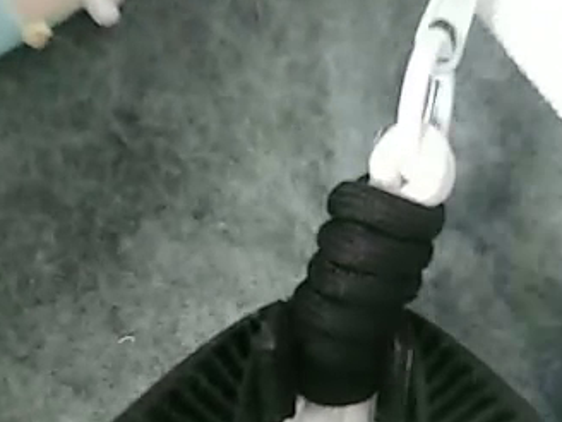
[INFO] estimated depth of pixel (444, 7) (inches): 5.2
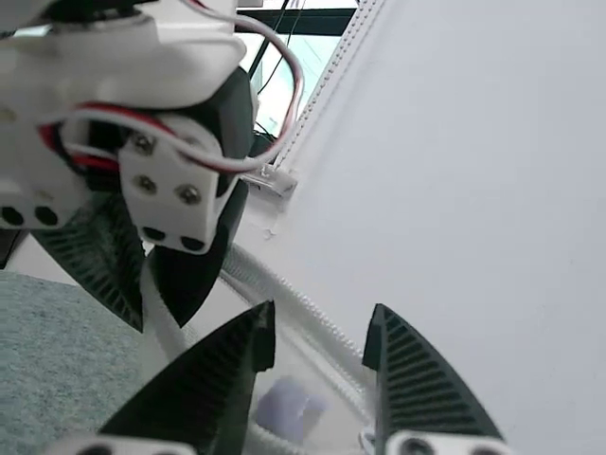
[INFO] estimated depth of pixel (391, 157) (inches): 19.9
